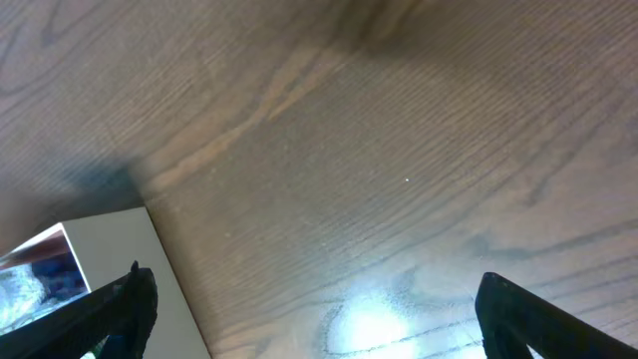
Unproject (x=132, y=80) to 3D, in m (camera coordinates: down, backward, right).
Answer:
(-0.106, -0.349, -0.200)

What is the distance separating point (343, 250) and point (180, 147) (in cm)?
19.6

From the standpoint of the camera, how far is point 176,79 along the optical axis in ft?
1.091

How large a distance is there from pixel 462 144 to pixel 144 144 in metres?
0.317

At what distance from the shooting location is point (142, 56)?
34.3cm

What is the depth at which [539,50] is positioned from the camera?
24.2cm

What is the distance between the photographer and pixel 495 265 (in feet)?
0.847

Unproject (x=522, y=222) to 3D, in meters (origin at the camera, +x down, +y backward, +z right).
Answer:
(0.035, -0.251, 0.162)

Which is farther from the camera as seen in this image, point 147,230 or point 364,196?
point 147,230

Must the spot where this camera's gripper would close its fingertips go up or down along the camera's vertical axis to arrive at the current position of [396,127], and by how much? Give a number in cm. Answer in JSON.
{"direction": "up", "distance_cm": 7.8}

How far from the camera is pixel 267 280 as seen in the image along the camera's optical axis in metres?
0.315

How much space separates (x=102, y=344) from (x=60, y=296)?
0.932 ft

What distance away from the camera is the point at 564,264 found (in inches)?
9.63

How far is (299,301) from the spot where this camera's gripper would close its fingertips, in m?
0.228

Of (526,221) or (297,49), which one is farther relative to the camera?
(297,49)

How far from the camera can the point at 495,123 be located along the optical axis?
9.95 inches

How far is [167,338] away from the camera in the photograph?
0.305 meters

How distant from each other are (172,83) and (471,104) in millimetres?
286

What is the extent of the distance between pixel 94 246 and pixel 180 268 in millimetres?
90

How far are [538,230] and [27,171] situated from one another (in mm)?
556

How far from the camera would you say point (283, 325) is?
31.3cm

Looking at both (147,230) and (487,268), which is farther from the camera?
(147,230)

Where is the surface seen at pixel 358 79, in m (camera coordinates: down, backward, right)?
(-0.086, -0.281, 0.037)

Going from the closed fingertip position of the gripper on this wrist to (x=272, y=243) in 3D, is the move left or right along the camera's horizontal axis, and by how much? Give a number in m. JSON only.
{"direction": "left", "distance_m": 0.041}

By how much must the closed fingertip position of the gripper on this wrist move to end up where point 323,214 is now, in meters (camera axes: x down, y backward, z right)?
(-0.001, -0.201, 0.007)
